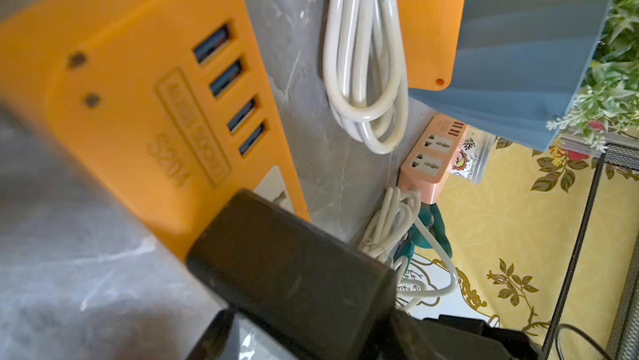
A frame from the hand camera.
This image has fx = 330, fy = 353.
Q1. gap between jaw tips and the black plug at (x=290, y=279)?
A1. 2.3 cm

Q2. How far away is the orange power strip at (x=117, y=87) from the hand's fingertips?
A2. 7.8 cm

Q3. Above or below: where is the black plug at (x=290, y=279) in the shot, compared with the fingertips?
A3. above

